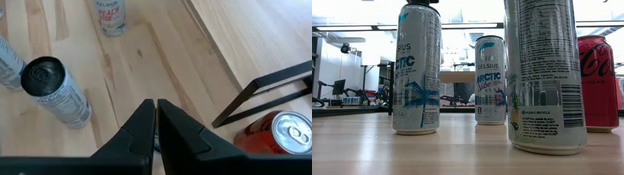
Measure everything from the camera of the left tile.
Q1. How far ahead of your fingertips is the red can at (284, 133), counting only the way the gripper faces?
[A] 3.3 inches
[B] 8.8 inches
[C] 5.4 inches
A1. C

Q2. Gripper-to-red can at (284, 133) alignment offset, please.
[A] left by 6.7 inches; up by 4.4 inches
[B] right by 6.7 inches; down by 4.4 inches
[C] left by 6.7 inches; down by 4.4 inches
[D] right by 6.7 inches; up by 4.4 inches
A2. B

